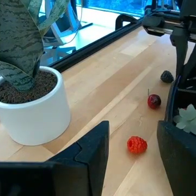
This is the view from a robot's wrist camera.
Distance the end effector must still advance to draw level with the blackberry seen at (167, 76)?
About 10.0 inches
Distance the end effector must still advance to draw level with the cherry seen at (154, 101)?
About 7.2 inches
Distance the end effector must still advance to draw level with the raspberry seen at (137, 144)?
About 3.9 inches
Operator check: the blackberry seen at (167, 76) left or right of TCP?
Right
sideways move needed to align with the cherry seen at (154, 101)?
Right 2.3 inches
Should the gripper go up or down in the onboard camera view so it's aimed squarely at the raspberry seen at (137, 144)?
Down
